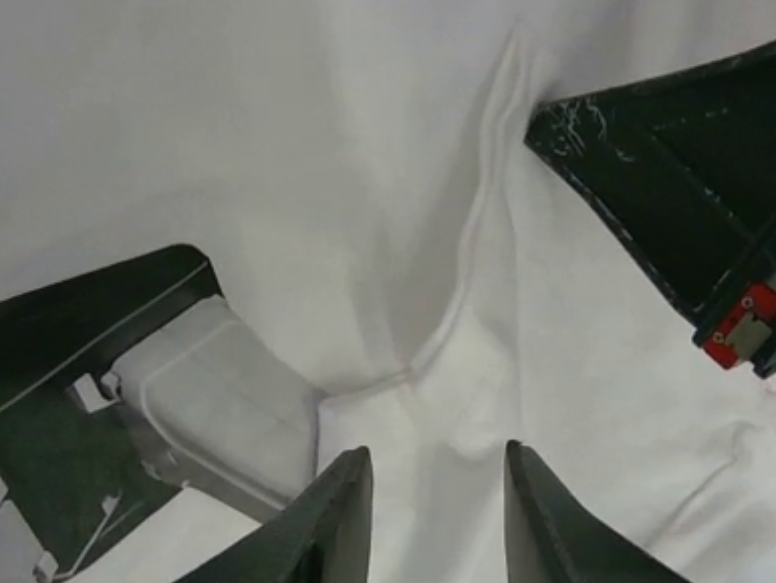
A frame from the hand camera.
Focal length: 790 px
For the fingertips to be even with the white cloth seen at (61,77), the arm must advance 5.7 centimetres.
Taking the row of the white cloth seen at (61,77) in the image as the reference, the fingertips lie below it.
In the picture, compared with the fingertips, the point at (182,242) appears higher.
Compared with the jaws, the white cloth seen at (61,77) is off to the left.
